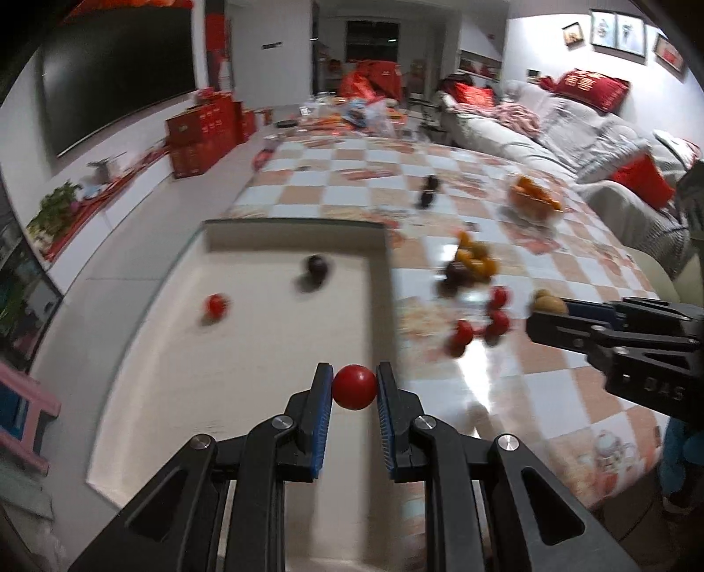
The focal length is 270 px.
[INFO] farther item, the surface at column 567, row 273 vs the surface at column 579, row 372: the surface at column 567, row 273
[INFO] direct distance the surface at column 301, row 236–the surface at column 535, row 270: 292 millimeters
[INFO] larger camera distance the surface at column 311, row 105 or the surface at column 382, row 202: the surface at column 311, row 105
